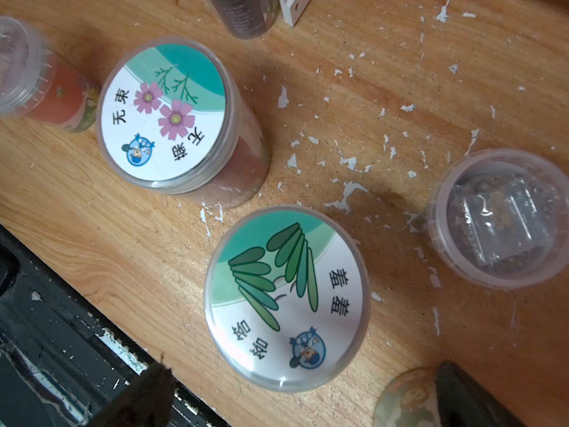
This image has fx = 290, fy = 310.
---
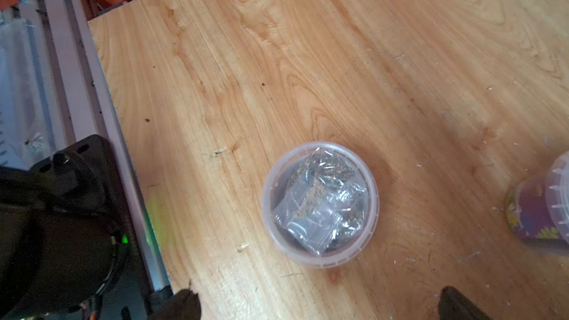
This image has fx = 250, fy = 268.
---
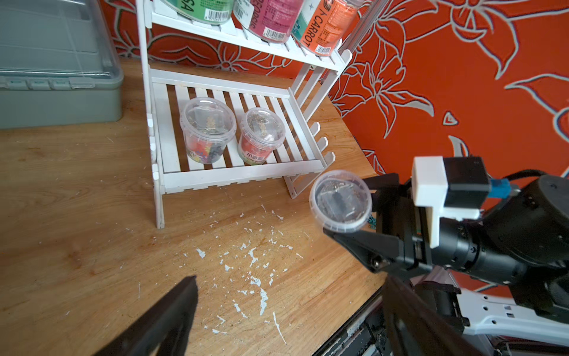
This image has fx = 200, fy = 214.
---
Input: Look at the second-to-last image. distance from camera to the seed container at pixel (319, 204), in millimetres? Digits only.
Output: 146
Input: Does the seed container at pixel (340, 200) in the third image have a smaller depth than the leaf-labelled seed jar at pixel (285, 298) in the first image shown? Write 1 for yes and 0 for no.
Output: 0
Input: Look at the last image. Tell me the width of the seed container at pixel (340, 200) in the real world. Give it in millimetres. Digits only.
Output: 70
